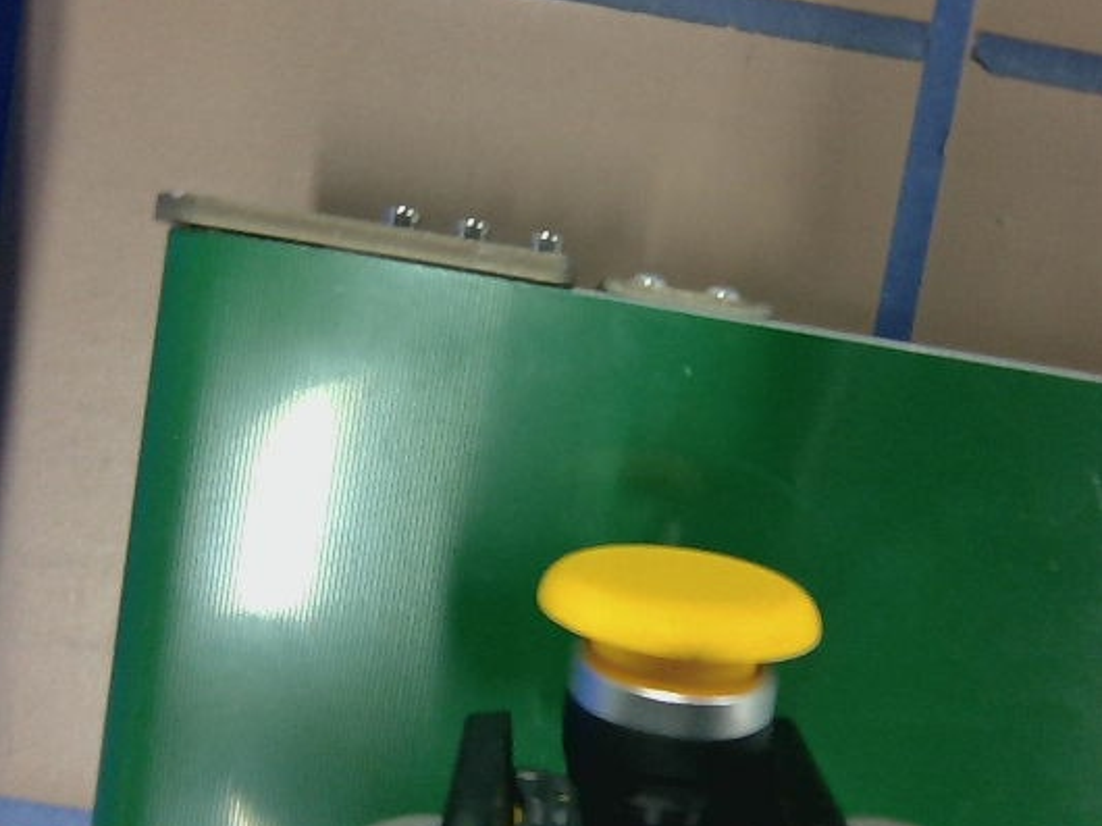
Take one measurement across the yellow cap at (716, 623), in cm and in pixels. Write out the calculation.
True size ~ 4.2 cm
Opposite edges: (540, 599), (818, 638)
Size in pixels = sqrt((818 - 540)**2 + (638 - 599)**2) = 281 px
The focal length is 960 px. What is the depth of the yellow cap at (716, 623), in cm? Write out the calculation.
Depth = focal length * true size / size in pixels = 960 * 4.2 / 281 = 14.3 cm
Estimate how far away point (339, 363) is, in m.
0.19
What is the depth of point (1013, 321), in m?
0.26
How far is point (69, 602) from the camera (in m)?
0.26
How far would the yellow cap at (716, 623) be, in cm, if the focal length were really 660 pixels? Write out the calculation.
Depth = focal length * true size / size in pixels = 660 * 4.2 / 281 = 9.9 cm
